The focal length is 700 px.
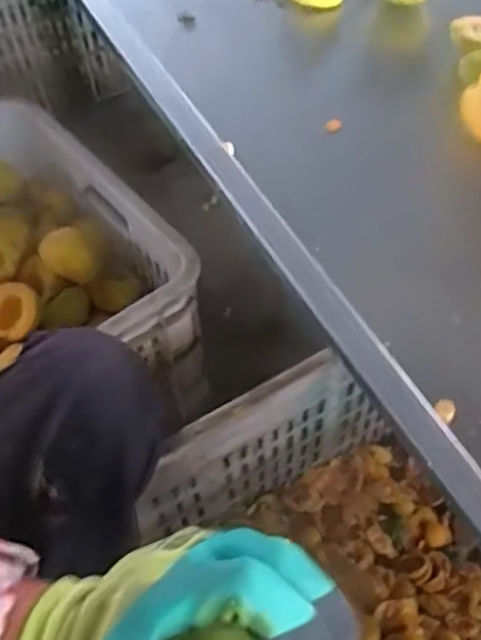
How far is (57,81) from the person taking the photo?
1.270 metres

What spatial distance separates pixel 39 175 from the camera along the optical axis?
90.8cm

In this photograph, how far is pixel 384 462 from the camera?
2.667 ft

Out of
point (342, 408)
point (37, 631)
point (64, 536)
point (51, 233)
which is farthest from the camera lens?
point (51, 233)

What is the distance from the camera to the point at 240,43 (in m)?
0.701

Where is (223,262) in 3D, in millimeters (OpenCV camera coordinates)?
(-22, -86, 1105)

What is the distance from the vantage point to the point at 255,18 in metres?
0.721

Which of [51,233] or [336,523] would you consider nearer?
[336,523]

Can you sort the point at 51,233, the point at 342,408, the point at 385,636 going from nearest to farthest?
the point at 385,636 → the point at 342,408 → the point at 51,233

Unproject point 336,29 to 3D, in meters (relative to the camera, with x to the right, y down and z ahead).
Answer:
(0.099, -0.287, 0.718)

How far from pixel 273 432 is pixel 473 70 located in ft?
1.191

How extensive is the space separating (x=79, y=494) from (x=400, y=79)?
1.597ft

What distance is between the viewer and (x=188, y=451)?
23.16 inches

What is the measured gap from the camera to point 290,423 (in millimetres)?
651

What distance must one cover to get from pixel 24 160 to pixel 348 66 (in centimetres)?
41.8

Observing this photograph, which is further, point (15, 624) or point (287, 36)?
point (287, 36)

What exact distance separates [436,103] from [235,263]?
489mm

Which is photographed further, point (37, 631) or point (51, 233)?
point (51, 233)

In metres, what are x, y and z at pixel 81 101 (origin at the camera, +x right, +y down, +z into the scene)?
(-0.267, -0.371, 1.288)

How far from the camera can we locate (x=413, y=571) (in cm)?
68.9

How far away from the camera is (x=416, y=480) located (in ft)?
2.705

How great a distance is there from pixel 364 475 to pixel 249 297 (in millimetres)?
367

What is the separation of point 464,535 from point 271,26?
23.10 inches
